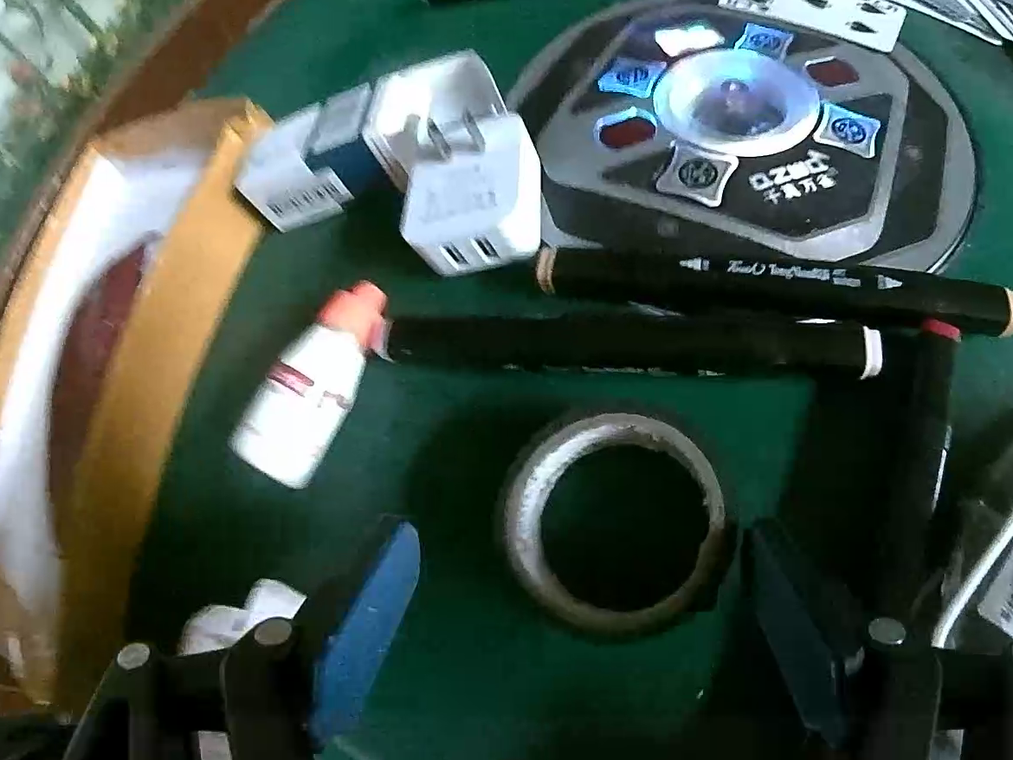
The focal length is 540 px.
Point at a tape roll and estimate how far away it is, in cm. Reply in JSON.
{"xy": [573, 437], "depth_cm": 12.8}
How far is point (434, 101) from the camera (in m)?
0.172
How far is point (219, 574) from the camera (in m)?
0.159
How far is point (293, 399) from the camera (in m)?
0.143
